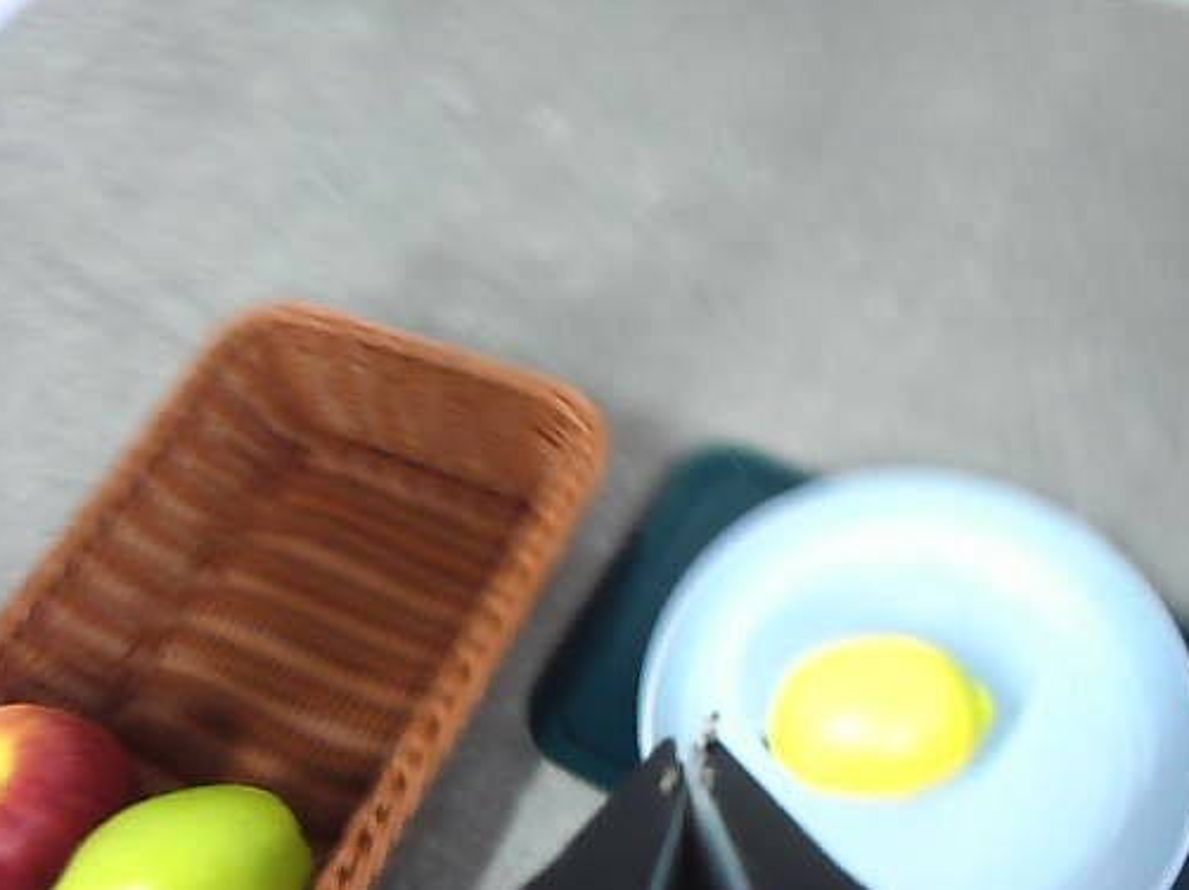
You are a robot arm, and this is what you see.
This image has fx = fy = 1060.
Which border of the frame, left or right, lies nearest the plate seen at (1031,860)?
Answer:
right
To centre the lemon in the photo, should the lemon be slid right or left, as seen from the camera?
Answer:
left
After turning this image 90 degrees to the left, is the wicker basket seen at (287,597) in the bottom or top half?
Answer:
bottom
